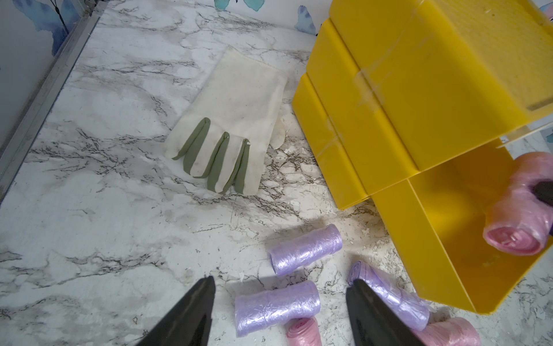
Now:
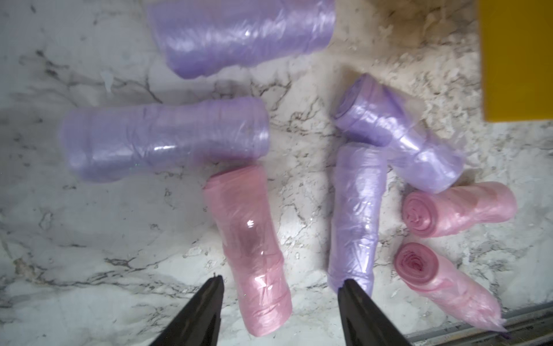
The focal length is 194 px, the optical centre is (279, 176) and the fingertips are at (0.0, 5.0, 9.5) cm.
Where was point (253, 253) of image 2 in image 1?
out of view
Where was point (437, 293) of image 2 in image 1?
out of view
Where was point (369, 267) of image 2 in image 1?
out of view
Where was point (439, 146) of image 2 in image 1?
[409, 300]
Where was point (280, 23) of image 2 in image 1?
[320, 248]
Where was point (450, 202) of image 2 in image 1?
[431, 337]
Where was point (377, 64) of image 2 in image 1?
[365, 248]
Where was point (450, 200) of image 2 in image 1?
[431, 335]
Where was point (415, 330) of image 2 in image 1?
out of view
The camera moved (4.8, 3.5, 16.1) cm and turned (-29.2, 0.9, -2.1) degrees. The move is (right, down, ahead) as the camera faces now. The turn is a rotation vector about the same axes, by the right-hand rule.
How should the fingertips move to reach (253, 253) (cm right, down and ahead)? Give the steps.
In image 1: out of view, so can't triangulate
Estimated depth ≈ 12.4 cm
Right of the camera ≈ -1.6 cm
Down from the camera ≈ 4.6 cm
Offset = (right, down, depth) − fingertips = (-1.6, 4.6, 12.4) − (0.0, 5.0, 9.5) = (-1.6, -0.4, 2.9) cm
Between the fingers? no
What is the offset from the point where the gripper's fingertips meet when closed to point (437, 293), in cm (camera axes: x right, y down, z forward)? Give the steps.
In image 1: out of view, so can't triangulate
Estimated depth ≈ 15.6 cm
Right of the camera ≈ 12.8 cm
Down from the camera ≈ 8.8 cm
Offset = (right, down, depth) − fingertips = (12.8, 8.8, 15.6) − (0.0, 5.0, 9.5) = (12.8, 3.8, 6.1) cm
Between the fingers? no
